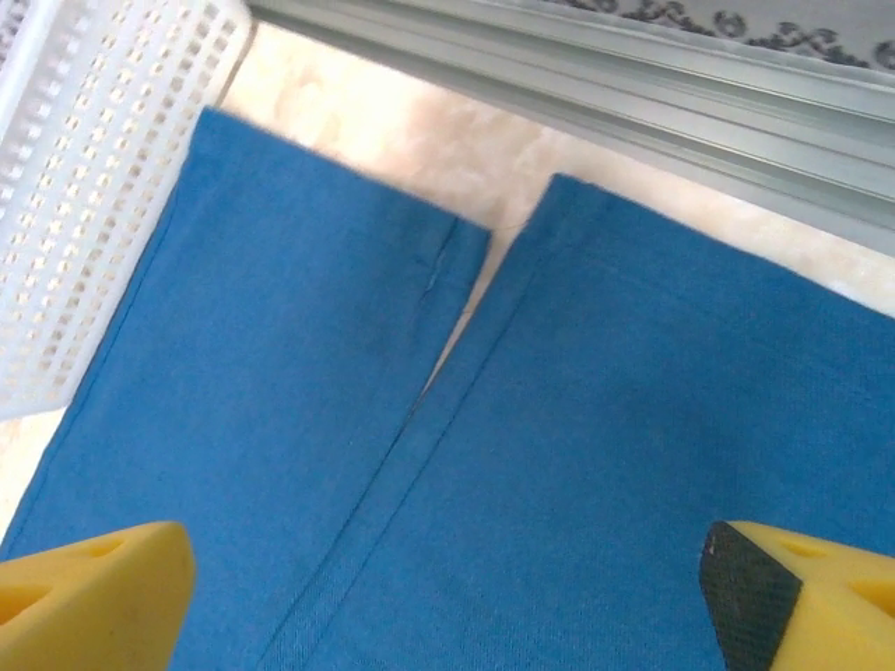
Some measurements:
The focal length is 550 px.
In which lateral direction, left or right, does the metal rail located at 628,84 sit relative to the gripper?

Right.

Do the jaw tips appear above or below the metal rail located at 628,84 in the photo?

Below.

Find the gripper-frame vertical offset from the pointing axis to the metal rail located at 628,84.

Up: 2.8 in.

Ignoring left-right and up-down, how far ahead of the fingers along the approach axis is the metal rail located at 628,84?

Roughly 6.3 in.

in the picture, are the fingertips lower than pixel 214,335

Yes.

